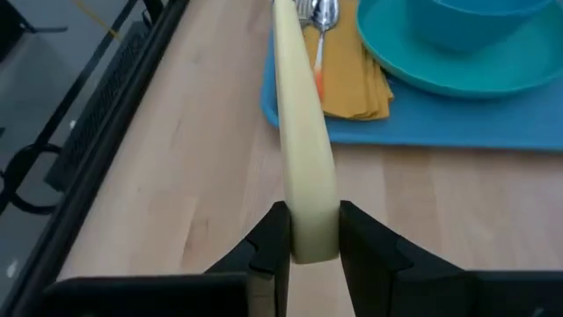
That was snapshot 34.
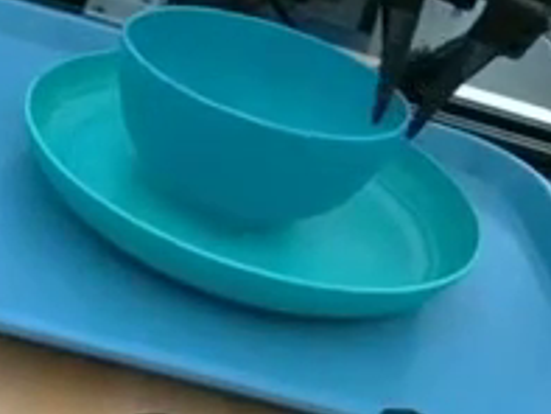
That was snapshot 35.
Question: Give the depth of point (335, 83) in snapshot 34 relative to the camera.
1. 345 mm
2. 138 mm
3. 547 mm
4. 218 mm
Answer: 1.

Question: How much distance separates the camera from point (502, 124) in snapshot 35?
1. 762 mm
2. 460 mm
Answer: 1.

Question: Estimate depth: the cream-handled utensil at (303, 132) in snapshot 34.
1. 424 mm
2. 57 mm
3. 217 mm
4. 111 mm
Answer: 4.

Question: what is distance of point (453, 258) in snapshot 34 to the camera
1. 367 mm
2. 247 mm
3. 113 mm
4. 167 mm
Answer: 2.

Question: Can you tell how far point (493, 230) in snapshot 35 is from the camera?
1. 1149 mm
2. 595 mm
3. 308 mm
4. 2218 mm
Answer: 2.

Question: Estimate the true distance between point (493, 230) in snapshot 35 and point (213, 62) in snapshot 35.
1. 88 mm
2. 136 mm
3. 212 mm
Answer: 3.

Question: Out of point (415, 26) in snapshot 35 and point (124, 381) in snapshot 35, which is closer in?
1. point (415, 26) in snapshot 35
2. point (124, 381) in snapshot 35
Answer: 2.

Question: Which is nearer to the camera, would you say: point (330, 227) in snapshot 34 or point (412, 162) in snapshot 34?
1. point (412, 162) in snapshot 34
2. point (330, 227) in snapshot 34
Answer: 2.

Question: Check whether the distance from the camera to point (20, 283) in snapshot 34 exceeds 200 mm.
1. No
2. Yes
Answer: 2.

